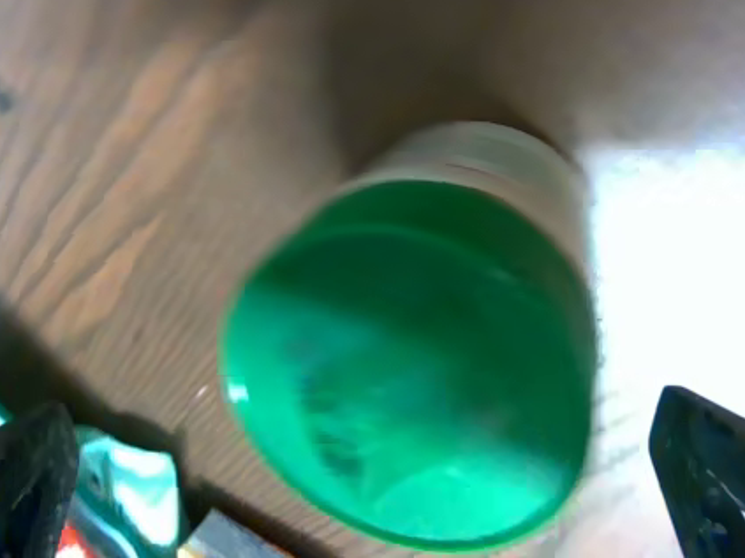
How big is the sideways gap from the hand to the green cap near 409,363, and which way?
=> 9 mm to the right
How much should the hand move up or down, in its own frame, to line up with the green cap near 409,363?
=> 19 mm up
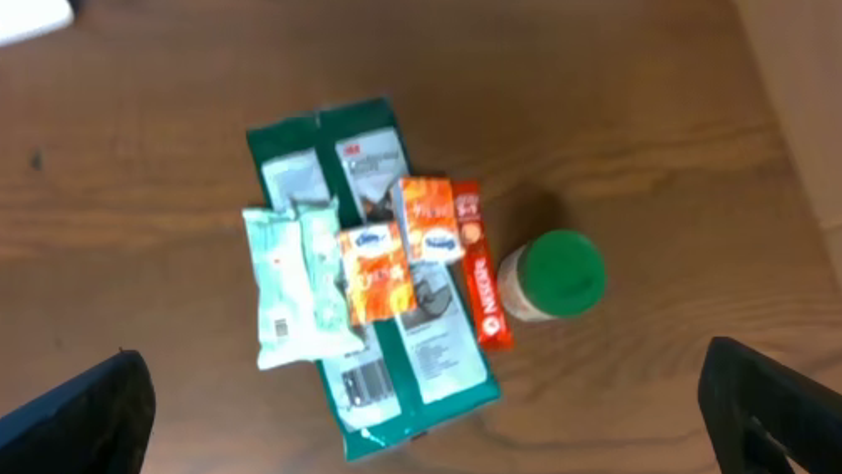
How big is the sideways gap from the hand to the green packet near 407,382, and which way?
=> 8 mm to the left
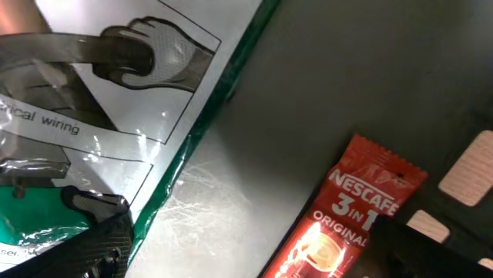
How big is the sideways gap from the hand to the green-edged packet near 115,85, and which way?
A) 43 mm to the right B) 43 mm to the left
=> B
